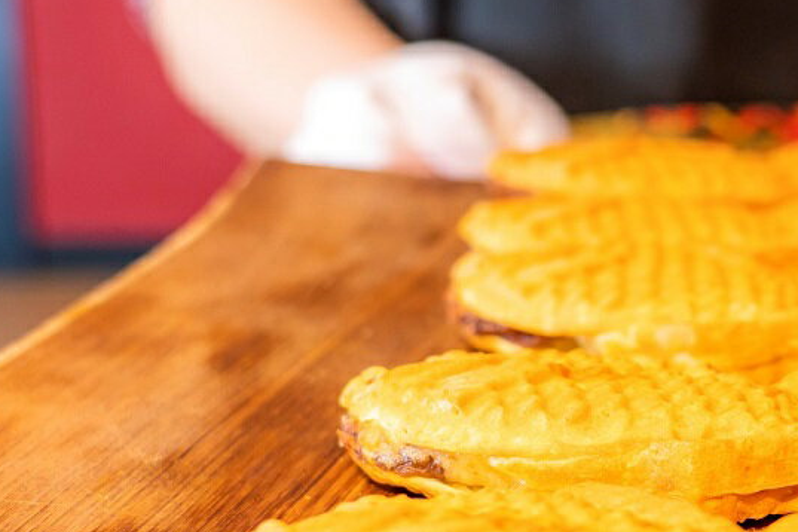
**Question:** Measure how far the white glove at (422, 113) and the surface at (381, 424) are from each other.
[a] 42 cm [b] 11 cm [c] 22 cm [d] 82 cm
**Answer:** [a]

**Question:** Find the real distance, not the image one, between the surface at (589, 12) and the surface at (728, 78).
[a] 3 cm [b] 7 cm
**Answer:** [b]

**Question:** which is deeper the surface at (612, 79) or the white glove at (422, 113)
[a] the surface at (612, 79) [b] the white glove at (422, 113)
**Answer:** [a]

**Question:** Quick one: depth of the surface at (728, 78)?
[a] 110 cm [b] 347 cm [c] 195 cm [d] 62 cm
**Answer:** [a]

**Question:** Say the depth of the surface at (381, 424).
[a] 50 cm [b] 88 cm [c] 155 cm [d] 272 cm
**Answer:** [a]

**Question:** how far away is the surface at (589, 12) from the camera in this shot
[a] 56 cm [b] 108 cm
**Answer:** [b]

